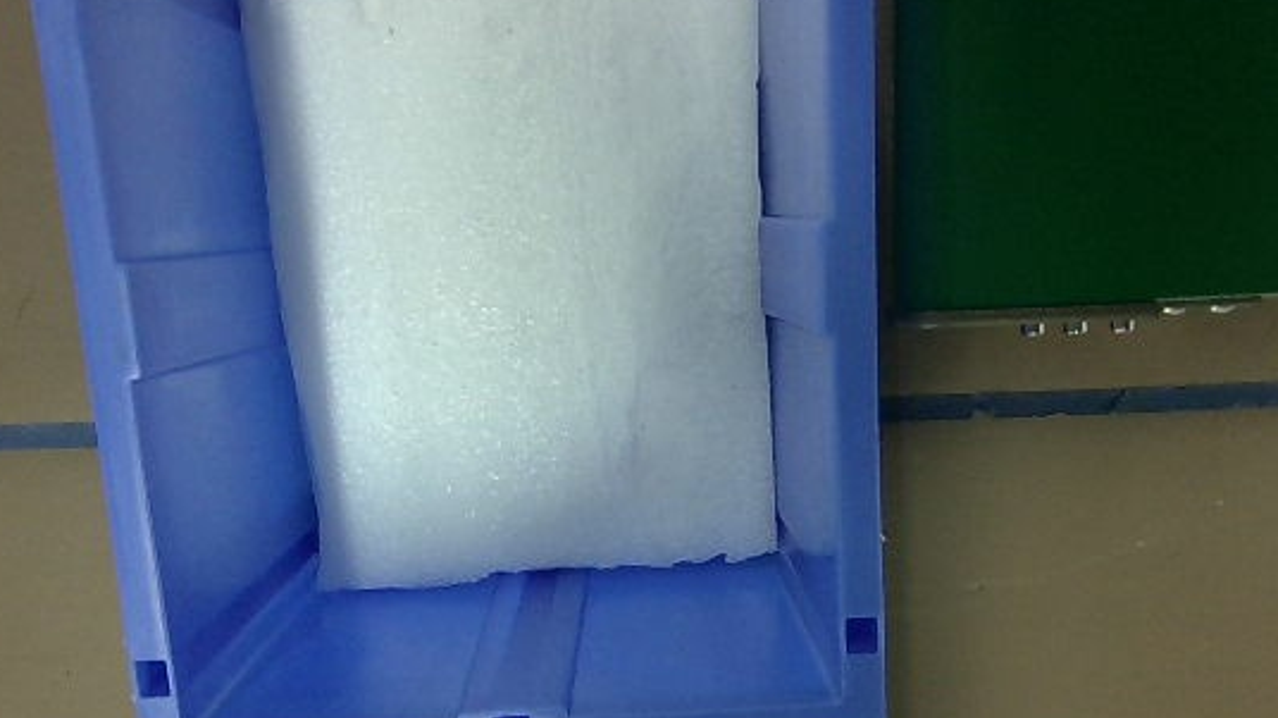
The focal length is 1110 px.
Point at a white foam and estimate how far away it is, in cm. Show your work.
Pixel: (504, 58)
Edges: (272, 229), (756, 212)
Size in the image = √((756 - 272)² + (229 - 212)²) = 484 px
True size ≈ 16.6 cm
Distance = focal length × true size / size in the image = 1110 × 16.6 / 484 = 38.1 cm
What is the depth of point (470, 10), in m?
0.37
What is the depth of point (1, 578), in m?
0.44
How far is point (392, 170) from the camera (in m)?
0.38
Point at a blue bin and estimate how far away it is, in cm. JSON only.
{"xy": [265, 673], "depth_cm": 34.7}
